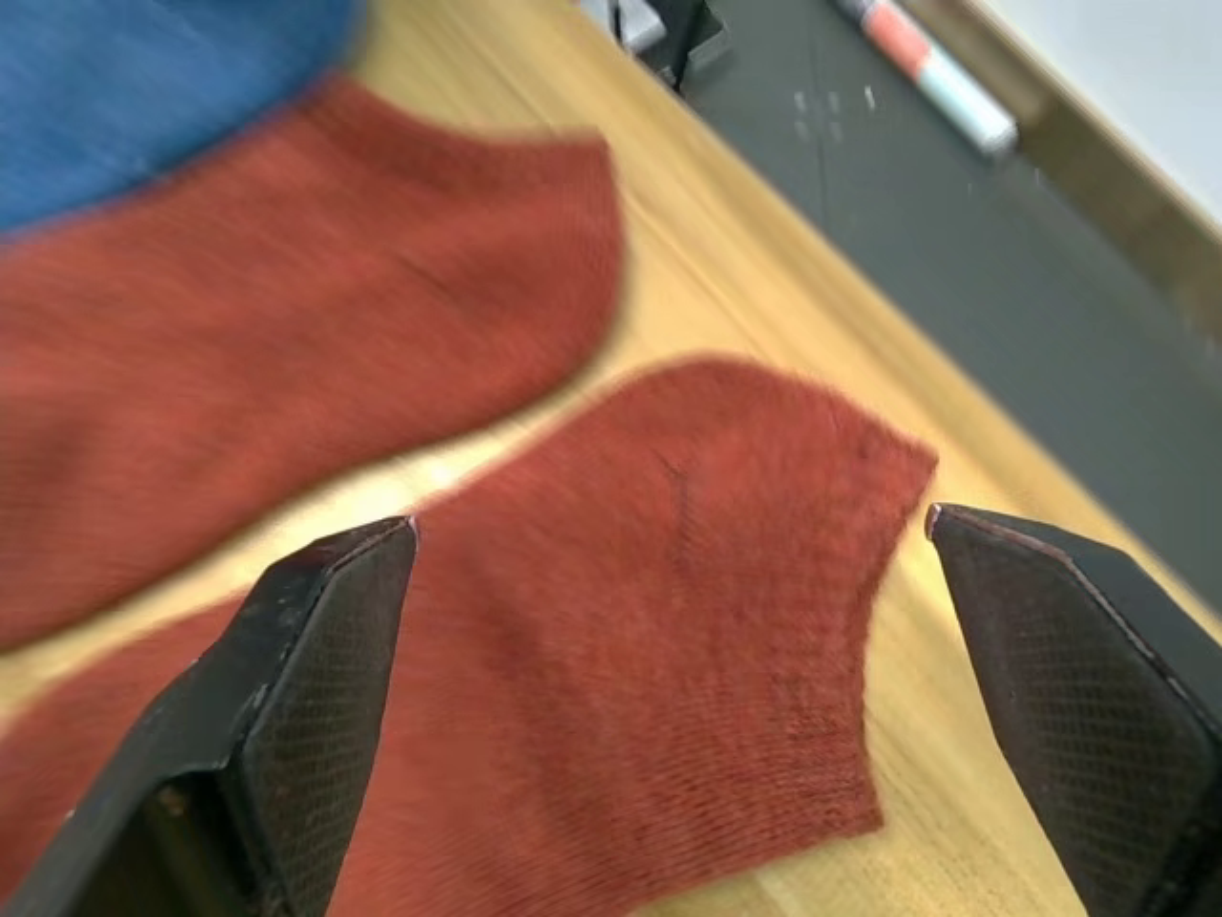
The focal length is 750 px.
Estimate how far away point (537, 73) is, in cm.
20.4
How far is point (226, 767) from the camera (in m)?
0.06
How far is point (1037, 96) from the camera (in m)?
0.92
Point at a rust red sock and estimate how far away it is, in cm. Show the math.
Pixel: (363, 281)
Opposite edges: (192, 167), (337, 470)
Size in pixels = √((337 - 192)² + (470 - 167)²) = 336 px
True size ≈ 8.4 cm
Distance from the camera = focal length × true size / size in pixels = 750 × 8.4 / 336 = 18.8 cm
